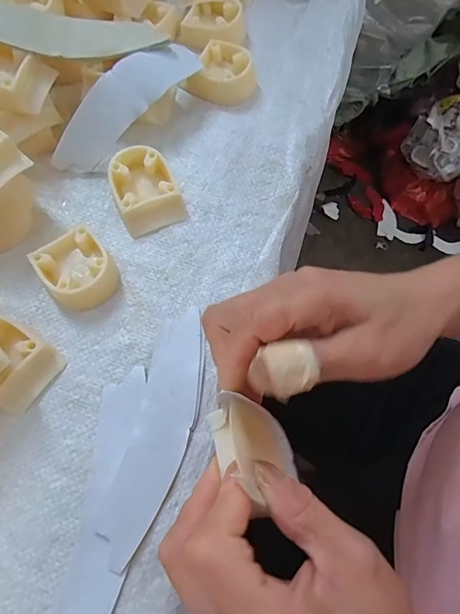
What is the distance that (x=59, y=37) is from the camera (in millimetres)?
288

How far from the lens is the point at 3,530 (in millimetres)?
232

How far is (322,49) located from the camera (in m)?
0.36

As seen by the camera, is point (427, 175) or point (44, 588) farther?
point (427, 175)

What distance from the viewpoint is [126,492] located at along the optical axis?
235mm

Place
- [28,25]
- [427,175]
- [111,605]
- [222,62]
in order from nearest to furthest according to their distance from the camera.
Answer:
[111,605] < [28,25] < [222,62] < [427,175]

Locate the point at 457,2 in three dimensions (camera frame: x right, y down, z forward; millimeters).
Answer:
(480, -644, 852)

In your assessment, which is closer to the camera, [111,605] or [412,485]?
[111,605]

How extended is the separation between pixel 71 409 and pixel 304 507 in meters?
0.16

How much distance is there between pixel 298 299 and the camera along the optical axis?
0.17 metres

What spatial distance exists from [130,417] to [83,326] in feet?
0.23

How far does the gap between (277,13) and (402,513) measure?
17.28 inches

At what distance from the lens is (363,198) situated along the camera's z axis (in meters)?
1.14

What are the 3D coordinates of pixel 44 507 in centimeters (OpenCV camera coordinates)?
(-10.8, 11.7, 23.6)

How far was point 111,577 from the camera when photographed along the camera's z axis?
0.22 meters

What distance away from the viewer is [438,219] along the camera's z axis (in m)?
1.09

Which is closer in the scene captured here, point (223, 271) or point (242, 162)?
point (223, 271)

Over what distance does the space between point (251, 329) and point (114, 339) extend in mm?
132

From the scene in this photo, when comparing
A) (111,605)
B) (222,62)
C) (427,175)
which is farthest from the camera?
(427,175)

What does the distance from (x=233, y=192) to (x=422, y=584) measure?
28.8 cm

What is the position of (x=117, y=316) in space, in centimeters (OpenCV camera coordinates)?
(-7.7, 0.7, 27.8)

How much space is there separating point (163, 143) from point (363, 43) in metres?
0.77

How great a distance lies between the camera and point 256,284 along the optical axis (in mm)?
289
